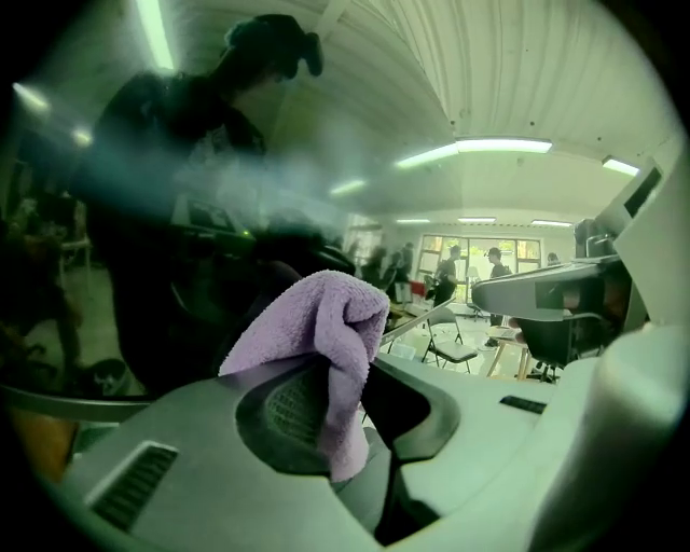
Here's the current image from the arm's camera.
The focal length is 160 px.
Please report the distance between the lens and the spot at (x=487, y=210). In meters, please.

3.033 m.

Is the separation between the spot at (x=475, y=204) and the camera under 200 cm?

No.

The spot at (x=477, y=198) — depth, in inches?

118.6 in.

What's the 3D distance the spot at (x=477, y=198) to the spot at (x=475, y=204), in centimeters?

13.1 cm.

